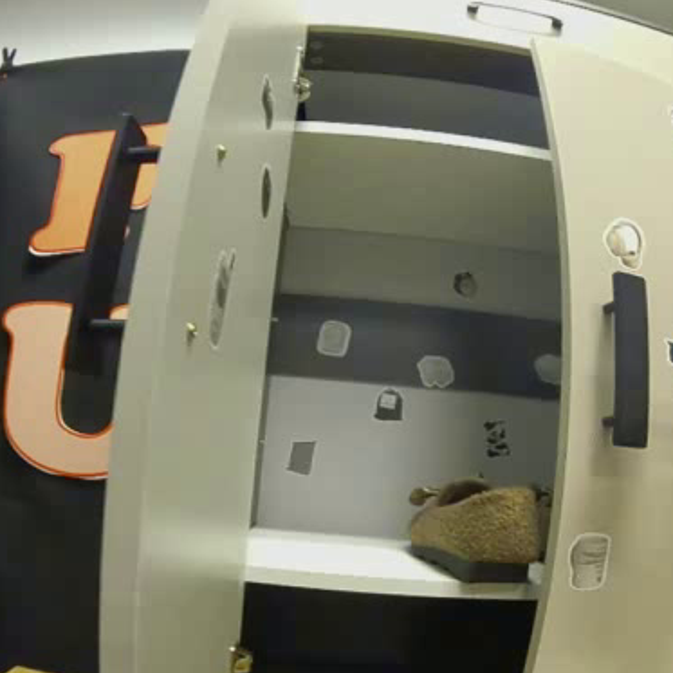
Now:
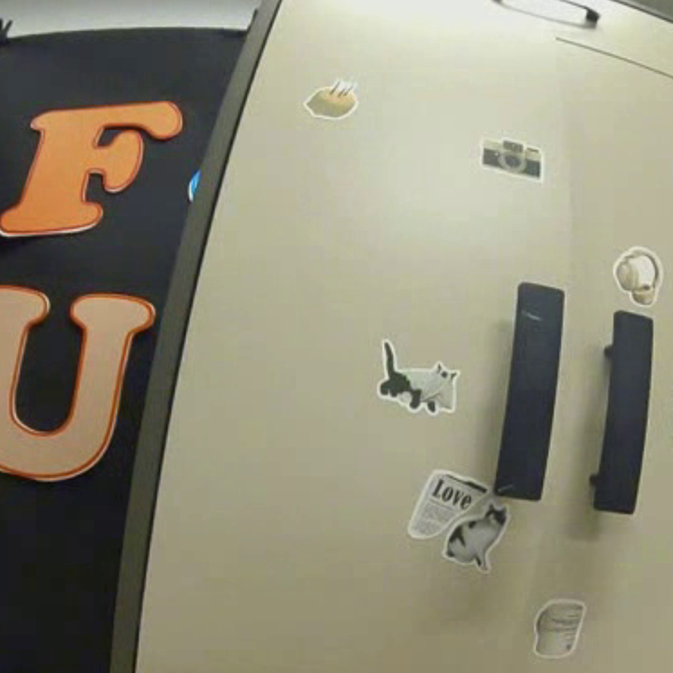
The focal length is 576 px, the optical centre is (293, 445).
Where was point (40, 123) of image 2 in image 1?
[59, 148]
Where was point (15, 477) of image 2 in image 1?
[66, 478]
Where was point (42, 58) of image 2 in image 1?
[50, 85]
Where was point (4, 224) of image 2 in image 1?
[35, 244]
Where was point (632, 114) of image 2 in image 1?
[604, 104]
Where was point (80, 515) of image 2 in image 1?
hidden
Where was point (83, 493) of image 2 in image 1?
hidden
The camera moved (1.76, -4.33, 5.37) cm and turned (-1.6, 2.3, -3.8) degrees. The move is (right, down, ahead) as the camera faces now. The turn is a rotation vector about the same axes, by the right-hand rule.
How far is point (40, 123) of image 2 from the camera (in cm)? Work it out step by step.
Same point in image 1: (59, 148)
Lens distortion: too large to triangulate
Depth by eye ~ 85.8 cm
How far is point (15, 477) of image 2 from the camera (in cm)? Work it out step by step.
Same point in image 1: (66, 478)
Lens distortion: too large to triangulate
Depth by eye ~ 86.3 cm
